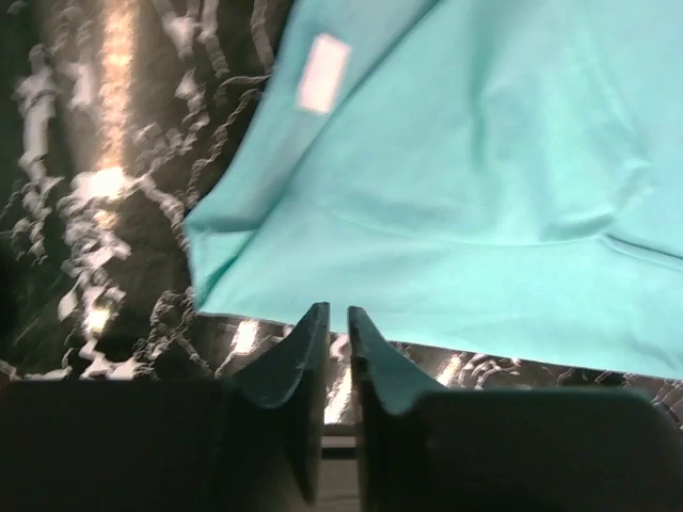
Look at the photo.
Give the coordinates of the white tag relative to where the fingertips meet when the gripper is closed, in centimetres, camera axes x right, y up, z backward.
(-0.4, 10.1, -1.8)
